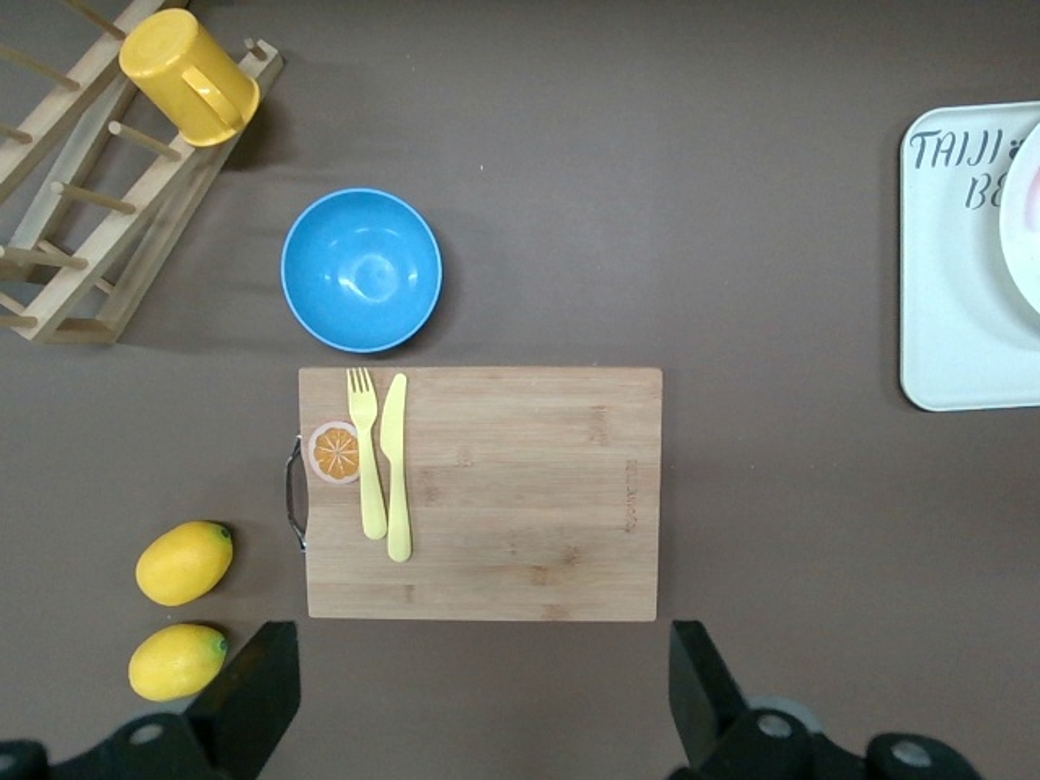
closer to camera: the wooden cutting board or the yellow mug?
The yellow mug

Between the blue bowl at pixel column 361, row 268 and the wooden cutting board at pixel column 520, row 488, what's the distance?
24.3 cm

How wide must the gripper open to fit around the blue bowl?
13.6 cm

